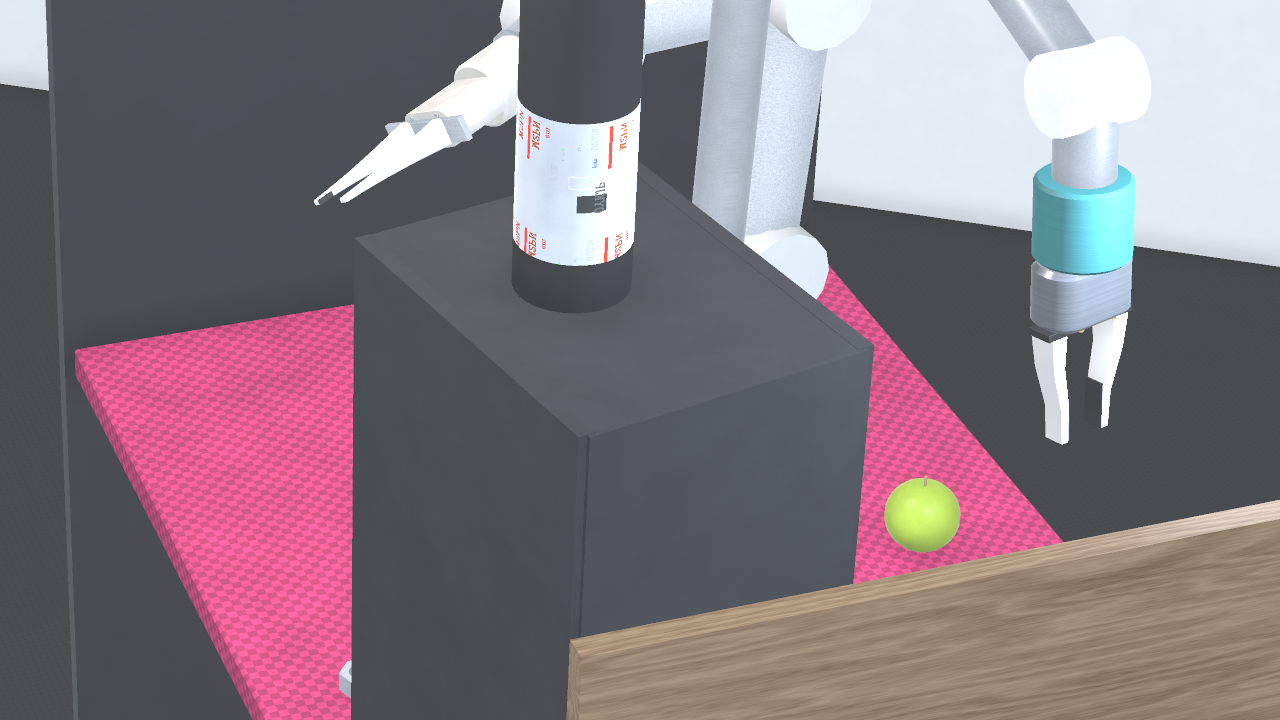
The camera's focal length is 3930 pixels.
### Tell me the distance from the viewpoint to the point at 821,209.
It's about 592 centimetres away.

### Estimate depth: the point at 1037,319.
290 centimetres or so.

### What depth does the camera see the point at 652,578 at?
The depth is 280 centimetres.

